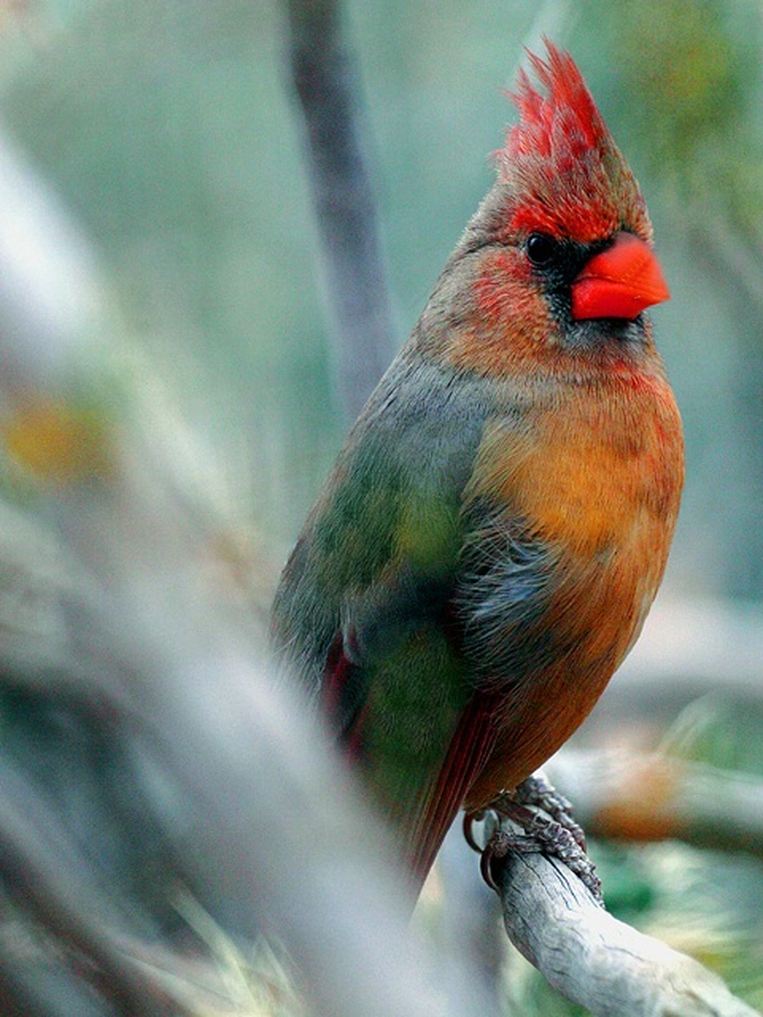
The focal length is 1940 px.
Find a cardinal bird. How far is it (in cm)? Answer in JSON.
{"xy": [496, 488], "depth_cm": 36.8}
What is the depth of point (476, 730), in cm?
36.2
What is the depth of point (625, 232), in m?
0.38
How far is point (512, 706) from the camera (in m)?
0.37
